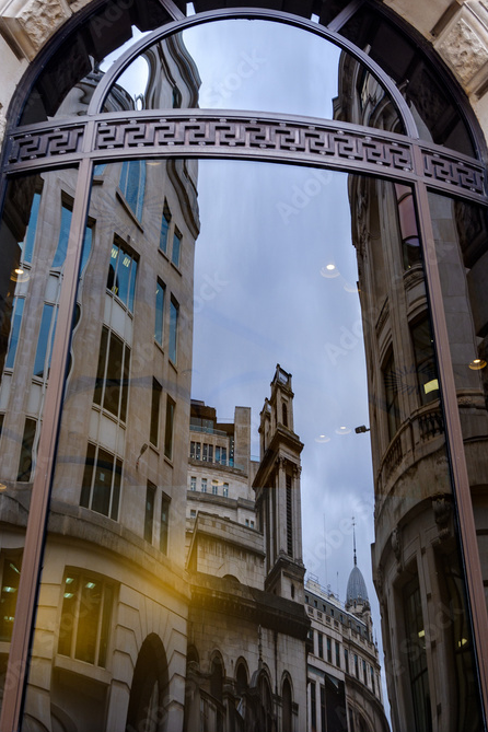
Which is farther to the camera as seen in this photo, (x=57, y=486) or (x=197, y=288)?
(x=197, y=288)

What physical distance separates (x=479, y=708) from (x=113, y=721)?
2.05 metres

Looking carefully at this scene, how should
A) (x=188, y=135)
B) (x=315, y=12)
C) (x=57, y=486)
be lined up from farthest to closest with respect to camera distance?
(x=315, y=12), (x=188, y=135), (x=57, y=486)

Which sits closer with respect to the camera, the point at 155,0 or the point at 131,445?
the point at 131,445

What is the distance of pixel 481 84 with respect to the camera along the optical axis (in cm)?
628

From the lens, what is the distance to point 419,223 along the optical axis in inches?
229

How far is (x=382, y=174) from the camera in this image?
5.96m

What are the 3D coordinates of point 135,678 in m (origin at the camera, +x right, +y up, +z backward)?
(-0.65, -1.87, -4.86)

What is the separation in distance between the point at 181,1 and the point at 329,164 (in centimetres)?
238

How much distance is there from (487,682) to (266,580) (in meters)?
1.54

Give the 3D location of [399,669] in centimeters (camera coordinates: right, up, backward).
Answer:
(97, -188, -499)

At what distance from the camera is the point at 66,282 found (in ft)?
17.6

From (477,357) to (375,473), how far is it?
112cm

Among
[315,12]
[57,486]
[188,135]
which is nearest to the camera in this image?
[57,486]

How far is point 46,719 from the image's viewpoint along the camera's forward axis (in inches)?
174

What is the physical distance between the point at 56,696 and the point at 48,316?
96.7 inches

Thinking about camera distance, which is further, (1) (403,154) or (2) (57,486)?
(1) (403,154)

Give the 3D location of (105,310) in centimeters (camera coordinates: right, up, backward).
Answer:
(-103, 42, -597)

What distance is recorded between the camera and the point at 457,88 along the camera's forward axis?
6.52 m

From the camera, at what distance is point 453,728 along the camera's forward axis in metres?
4.58

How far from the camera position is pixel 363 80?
6.73 m

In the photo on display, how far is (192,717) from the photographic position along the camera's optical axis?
4.70m

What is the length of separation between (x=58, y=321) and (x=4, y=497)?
1.17m
